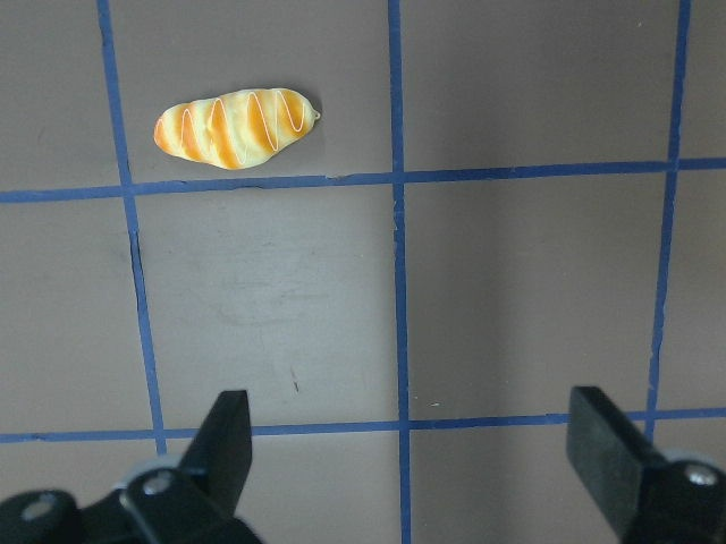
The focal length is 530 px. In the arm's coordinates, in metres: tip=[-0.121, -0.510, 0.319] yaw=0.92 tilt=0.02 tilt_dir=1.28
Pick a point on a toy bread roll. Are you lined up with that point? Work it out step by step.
Toy bread roll: at (235, 126)
Spot straight below the gripper: (386, 241)
Gap right in the picture ~ -0.121 m
Gap up in the picture ~ 0.101 m
Picture right, in the arm's axes = (cos(yaw), sin(yaw)) = (cos(0.92), sin(0.92)) = (0.606, 0.796)
Picture up, in the arm's axes = (-sin(yaw), cos(yaw)) = (-0.796, 0.606)
Move = gap right * picture right + gap up * picture up = -0.121 * (0.606, 0.796) + 0.101 * (-0.796, 0.606) = (-0.154, -0.035) m
New position = tip + move = (-0.121, -0.510) + (-0.154, -0.035) = (-0.275, -0.545) m
Distance to move = sqrt((-0.154)**2 + (-0.035)**2) = 0.158 m
Lined up (within 0.02 m)? 0.158 >= 0.02, so no
